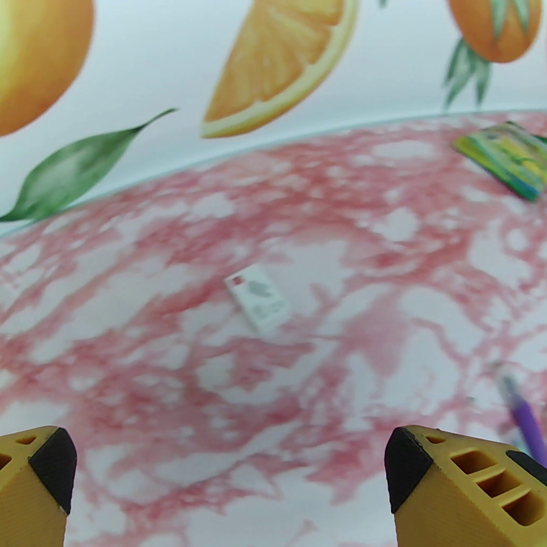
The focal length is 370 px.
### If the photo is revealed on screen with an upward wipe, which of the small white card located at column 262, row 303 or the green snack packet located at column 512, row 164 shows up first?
The small white card

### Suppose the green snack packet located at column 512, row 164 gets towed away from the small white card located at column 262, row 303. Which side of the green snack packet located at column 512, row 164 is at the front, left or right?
Right

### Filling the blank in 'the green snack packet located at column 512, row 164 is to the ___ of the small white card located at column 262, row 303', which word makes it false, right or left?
Left

